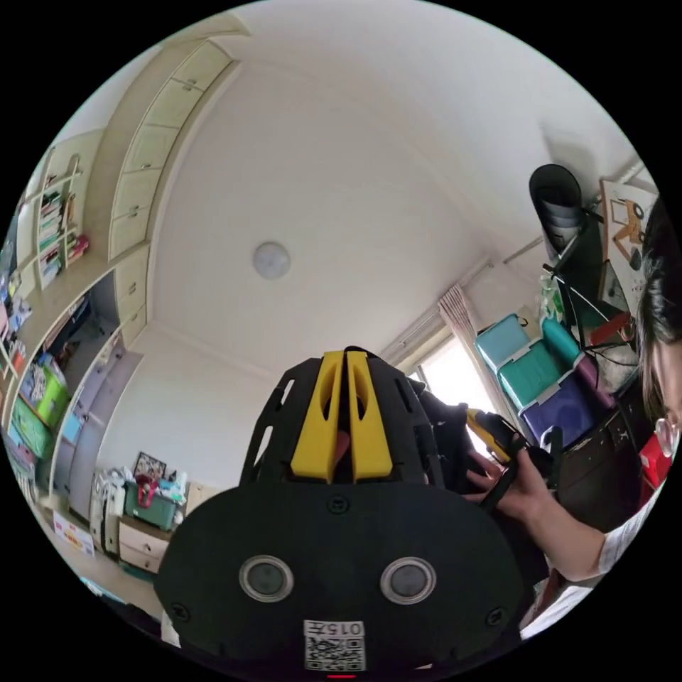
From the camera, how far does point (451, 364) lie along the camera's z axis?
3.544m

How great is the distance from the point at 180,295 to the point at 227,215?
5.880 ft

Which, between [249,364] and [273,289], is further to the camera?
[249,364]

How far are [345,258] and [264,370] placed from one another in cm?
327.1

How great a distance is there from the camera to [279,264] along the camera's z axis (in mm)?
2881

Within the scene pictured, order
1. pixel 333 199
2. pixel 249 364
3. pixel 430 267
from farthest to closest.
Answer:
1. pixel 249 364
2. pixel 430 267
3. pixel 333 199

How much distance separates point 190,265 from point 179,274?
325 millimetres

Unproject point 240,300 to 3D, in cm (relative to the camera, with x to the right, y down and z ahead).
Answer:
(-182.6, -83.7, 324.6)

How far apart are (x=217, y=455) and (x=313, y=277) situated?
3.553 meters

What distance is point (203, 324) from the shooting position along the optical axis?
11.345 feet

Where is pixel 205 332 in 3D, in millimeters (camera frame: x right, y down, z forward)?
(-2881, -314, 3621)

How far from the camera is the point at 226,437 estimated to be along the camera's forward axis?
318.7 cm

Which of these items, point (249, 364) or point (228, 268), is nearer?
point (228, 268)

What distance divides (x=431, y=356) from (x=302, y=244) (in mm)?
3303

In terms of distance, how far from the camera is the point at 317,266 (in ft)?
9.806

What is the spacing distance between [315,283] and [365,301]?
38.17 inches

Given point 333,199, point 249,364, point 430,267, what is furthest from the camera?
point 249,364

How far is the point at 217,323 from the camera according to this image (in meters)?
3.508

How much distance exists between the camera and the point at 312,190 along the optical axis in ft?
7.040

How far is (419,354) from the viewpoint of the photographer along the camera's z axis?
4.169 meters

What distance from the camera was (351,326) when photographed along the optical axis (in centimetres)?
400.6

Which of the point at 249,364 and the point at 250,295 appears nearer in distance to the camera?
the point at 250,295

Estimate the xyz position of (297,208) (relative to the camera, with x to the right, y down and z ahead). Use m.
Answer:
(-0.618, -1.895, 2.298)
